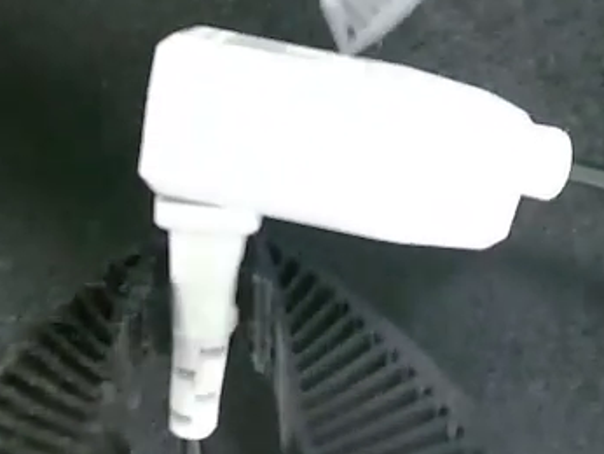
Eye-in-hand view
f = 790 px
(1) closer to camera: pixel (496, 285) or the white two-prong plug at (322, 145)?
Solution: the white two-prong plug at (322, 145)
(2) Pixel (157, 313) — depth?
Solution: 11.9 centimetres
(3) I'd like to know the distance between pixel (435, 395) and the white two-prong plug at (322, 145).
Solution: 3.5 centimetres
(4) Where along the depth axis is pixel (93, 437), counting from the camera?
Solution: 9.2 centimetres
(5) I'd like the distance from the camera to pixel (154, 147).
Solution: 10.9 centimetres
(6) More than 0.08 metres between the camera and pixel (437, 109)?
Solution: yes
